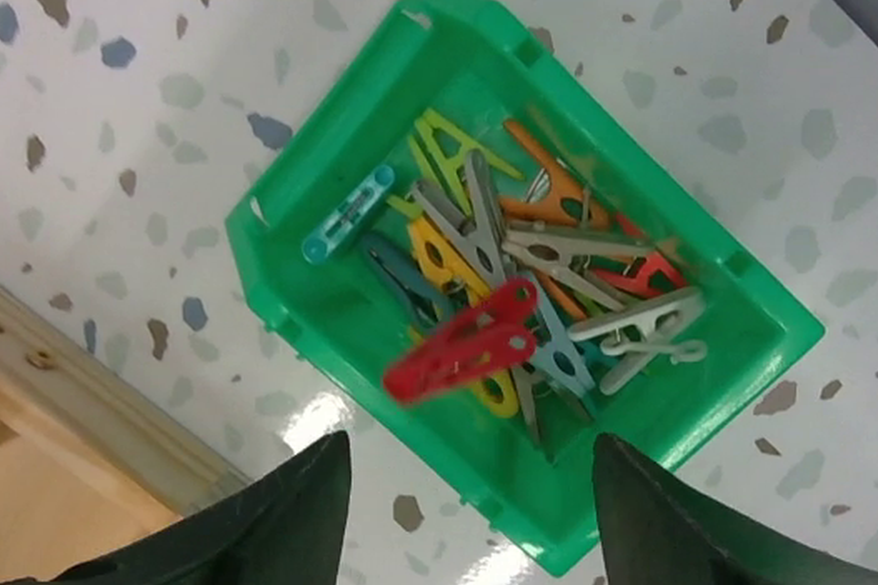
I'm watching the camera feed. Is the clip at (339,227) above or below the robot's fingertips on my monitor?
above
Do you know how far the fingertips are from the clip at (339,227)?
14.0 centimeters
